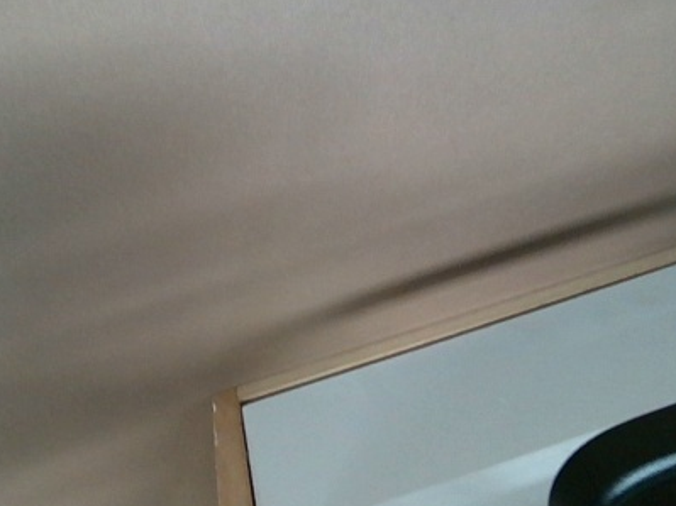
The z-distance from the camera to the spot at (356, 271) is twenty-eight centimetres.
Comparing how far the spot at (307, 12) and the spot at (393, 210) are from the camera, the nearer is the spot at (307, 12).
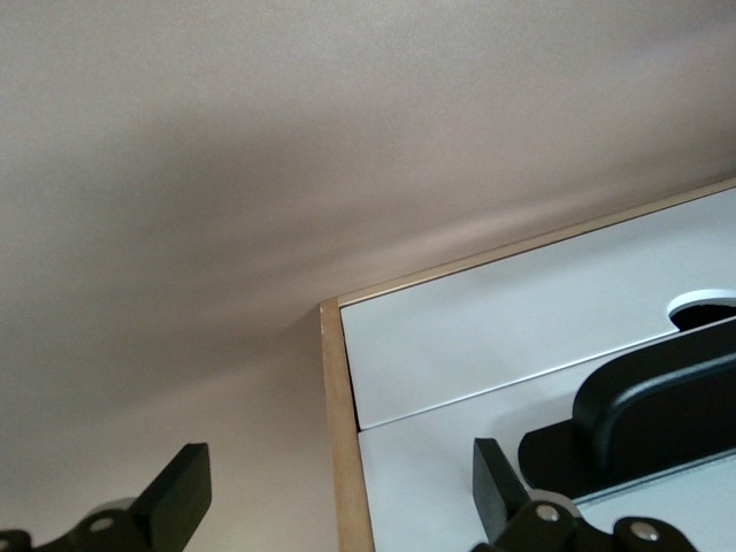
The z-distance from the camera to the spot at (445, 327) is twenty-four centimetres.
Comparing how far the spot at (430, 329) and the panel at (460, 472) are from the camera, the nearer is the panel at (460, 472).
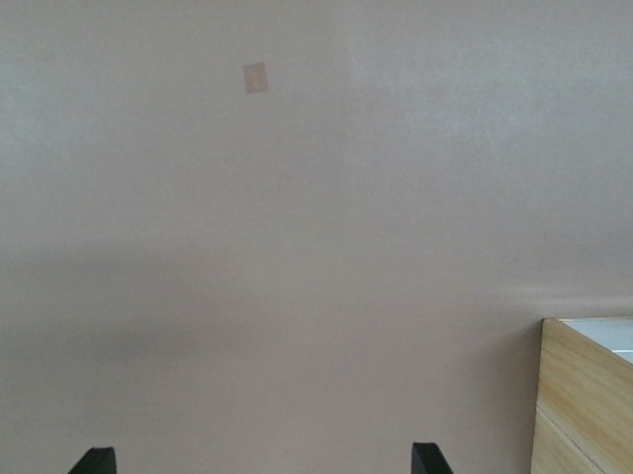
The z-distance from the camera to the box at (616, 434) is forty-seven centimetres.
